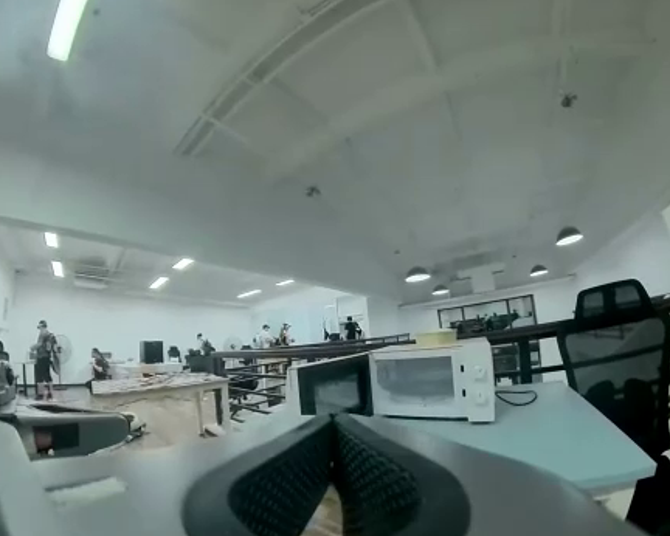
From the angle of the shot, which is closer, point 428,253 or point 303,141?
point 303,141

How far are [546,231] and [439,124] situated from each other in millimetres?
3936

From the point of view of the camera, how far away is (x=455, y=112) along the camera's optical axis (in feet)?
8.233

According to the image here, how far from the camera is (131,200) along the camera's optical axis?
2.229 m

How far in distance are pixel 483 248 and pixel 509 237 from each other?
2.258ft

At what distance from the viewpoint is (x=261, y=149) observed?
2978 mm

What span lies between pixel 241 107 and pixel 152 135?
112.4 cm

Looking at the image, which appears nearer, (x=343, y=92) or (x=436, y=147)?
(x=343, y=92)

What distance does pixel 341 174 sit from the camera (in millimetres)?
3537

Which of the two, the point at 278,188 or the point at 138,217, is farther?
the point at 278,188

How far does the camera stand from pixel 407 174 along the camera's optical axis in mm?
3525

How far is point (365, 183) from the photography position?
12.204 ft

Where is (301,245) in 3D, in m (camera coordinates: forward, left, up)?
(4.041, 0.571, 0.391)

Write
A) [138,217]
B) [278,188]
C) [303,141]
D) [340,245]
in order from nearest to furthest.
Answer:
[138,217] < [303,141] < [278,188] < [340,245]

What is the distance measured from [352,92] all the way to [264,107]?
987 mm

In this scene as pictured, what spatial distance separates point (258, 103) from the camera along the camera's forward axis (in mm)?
2344

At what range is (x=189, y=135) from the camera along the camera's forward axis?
2.393 m

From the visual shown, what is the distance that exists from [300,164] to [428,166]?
6.219 ft

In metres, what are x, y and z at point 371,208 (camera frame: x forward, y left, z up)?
(4.248, -0.654, 1.090)

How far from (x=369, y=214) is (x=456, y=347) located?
392.8 centimetres

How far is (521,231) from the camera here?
449.3cm

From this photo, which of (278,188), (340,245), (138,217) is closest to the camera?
(138,217)

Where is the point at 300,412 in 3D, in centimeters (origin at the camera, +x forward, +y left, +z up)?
(52.8, 9.1, -36.8)
